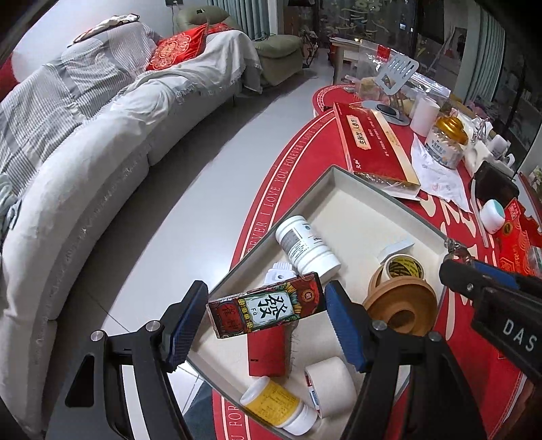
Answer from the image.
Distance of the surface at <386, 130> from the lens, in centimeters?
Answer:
Its depth is about 34.0cm.
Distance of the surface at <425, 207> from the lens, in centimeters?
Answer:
Its depth is about 26.1cm.
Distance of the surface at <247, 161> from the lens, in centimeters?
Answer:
Its depth is about 96.5cm.
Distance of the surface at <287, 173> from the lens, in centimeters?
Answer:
Its depth is about 30.1cm.
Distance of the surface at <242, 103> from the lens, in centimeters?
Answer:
Its depth is about 133.9cm.
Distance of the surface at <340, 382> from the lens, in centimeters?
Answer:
Its depth is about 11.3cm.
